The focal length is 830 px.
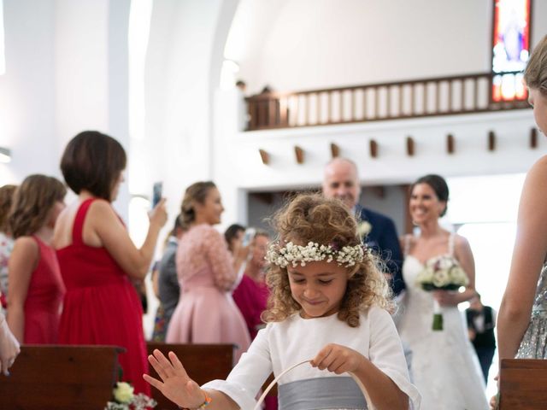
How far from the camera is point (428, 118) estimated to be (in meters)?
14.7

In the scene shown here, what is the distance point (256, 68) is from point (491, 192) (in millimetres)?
6032

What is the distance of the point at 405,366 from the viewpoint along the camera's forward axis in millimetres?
2580

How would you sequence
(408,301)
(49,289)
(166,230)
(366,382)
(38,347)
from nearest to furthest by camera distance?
(366,382) < (38,347) < (49,289) < (408,301) < (166,230)

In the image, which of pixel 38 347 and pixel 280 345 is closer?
pixel 280 345

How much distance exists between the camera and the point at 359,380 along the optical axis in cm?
241

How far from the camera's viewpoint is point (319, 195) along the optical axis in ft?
9.68

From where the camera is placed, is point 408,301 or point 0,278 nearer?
point 0,278

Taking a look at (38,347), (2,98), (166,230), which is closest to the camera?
(38,347)

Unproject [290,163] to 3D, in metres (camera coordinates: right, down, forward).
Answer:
(0.31, -0.78, 15.76)

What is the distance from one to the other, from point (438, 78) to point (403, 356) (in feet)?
42.7

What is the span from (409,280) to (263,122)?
10845 millimetres

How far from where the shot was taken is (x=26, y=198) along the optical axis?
4.38m

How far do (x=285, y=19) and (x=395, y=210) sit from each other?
515 cm

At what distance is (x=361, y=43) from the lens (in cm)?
1866

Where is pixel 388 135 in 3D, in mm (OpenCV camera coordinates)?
(2070, -1254, 15016)

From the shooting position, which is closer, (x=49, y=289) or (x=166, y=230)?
(x=49, y=289)

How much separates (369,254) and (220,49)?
528 inches

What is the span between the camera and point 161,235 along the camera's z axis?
16.5 meters

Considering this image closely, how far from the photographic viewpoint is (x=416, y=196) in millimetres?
5676

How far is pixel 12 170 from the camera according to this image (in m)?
9.07

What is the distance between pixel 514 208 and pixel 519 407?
56.7 ft

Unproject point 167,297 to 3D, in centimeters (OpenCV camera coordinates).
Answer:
(-82, 72, 645)
